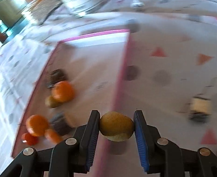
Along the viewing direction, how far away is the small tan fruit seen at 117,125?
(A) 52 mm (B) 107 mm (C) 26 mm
B
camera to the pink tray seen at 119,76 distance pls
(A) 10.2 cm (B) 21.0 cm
B
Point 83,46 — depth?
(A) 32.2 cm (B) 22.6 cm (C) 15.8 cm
A
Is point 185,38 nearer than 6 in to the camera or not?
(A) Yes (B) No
B
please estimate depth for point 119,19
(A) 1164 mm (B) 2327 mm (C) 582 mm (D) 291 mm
D
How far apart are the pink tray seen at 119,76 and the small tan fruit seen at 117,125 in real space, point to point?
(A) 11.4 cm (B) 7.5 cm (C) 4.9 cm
A
